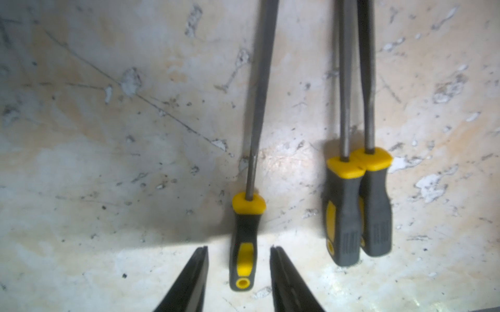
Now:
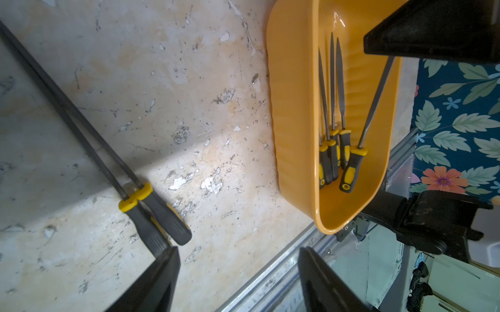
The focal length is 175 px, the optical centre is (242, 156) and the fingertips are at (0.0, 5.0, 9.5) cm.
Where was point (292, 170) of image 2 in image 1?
out of view
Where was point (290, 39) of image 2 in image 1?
out of view
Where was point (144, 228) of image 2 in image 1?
[349, 212]
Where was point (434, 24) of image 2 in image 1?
out of view
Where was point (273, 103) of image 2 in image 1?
out of view
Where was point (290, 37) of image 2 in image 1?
out of view
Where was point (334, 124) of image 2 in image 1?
out of view
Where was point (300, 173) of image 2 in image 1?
out of view
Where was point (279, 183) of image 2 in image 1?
out of view
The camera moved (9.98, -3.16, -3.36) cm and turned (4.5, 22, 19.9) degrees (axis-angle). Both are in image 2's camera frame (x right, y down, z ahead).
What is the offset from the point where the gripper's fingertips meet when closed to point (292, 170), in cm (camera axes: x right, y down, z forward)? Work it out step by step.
In image 1: out of view, so can't triangulate
Estimated depth: about 18.8 cm
Right of the camera = (x - centre x) * depth / focal length = (292 - 242) * 18.8 / 175 = 5.4 cm
Down from the camera = (y - centre y) * depth / focal length = (170 - 156) * 18.8 / 175 = 1.5 cm
From the fingertips = (right, down, depth) - fingertips = (5.4, 1.5, 18.8) - (0.0, 5.0, 9.5) = (5.4, -3.5, 9.3) cm
If I closed now, would that point be between the fingertips? no
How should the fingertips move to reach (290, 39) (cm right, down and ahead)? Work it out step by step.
In image 1: out of view, so can't triangulate
Estimated depth: about 14.3 cm
Right of the camera: about 3.9 cm
Down from the camera: about -9.0 cm
From the fingertips = (right, down, depth) - fingertips = (3.9, -9.0, 14.3) - (0.0, 5.0, 9.5) = (3.9, -14.0, 4.8) cm
If I closed now, would that point be between the fingertips? no
